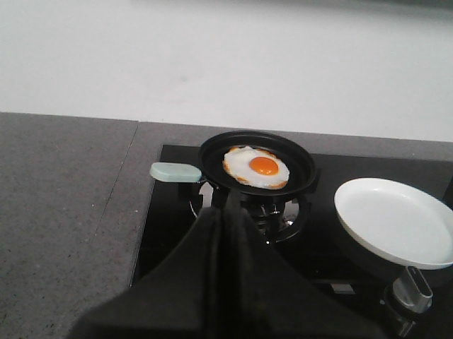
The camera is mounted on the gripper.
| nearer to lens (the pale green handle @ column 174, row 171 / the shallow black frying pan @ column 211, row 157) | pale green handle |
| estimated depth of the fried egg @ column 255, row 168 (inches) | 18.8 |
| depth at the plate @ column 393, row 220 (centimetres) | 52.1 |
